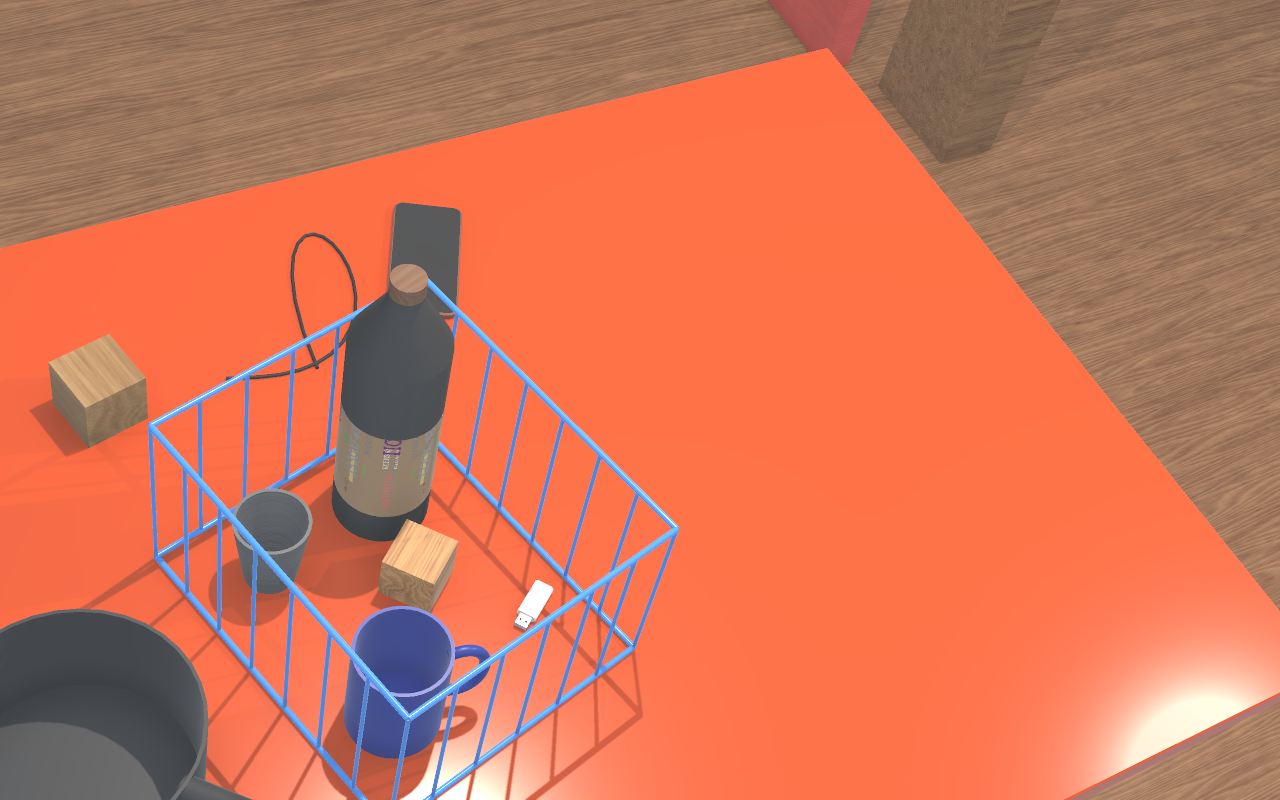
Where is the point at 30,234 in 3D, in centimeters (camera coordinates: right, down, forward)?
(-95.6, -26.0, 279.3)

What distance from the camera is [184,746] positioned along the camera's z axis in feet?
4.754

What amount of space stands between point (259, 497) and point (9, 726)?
271 millimetres

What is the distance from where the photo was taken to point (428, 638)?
4.825ft

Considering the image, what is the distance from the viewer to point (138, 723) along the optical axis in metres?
1.454

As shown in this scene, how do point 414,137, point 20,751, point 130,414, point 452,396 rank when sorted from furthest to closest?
point 414,137
point 452,396
point 130,414
point 20,751

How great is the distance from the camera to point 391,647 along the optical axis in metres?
1.492

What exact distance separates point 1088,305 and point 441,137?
117.2 cm

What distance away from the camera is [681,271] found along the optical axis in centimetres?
187.9

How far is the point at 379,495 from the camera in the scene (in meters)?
1.550

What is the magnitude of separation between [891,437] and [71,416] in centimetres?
78.9

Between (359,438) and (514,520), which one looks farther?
(514,520)

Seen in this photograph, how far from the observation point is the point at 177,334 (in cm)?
170.6

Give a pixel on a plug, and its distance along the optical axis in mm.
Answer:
(533,604), 1586 mm

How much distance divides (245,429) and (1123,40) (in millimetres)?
2607

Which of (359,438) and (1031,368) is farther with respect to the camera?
(1031,368)

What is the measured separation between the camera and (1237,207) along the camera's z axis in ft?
11.076

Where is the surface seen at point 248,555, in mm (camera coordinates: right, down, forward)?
(-329, 131, 1497)
